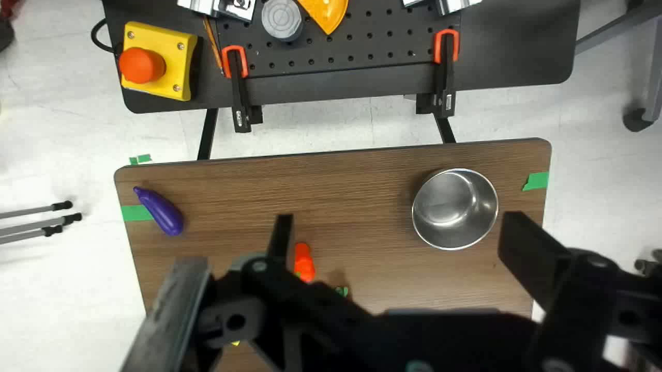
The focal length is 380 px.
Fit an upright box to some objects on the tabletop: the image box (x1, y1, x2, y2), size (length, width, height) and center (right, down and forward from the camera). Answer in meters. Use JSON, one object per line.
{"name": "purple toy eggplant", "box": [133, 187, 184, 236], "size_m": [0.087, 0.029, 0.029], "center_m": [-0.244, 0.031, 0.551]}

